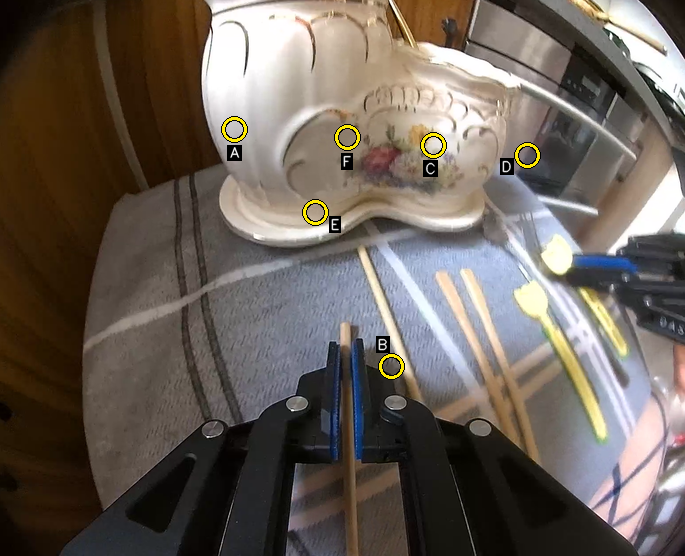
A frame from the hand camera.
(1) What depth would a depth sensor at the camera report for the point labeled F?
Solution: It's about 10.2 cm away.
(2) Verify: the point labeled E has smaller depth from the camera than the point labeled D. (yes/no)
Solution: Yes
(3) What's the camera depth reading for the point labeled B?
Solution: The camera is 13.1 cm from the point labeled B.
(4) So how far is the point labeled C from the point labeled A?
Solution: It's about 9.1 cm.
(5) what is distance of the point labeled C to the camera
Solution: Its depth is about 11.5 cm.
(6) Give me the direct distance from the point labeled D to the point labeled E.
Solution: Just about 48.5 cm.
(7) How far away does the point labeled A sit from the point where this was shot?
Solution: Roughly 9.4 cm.
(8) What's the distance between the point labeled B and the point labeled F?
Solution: Around 10.8 cm.
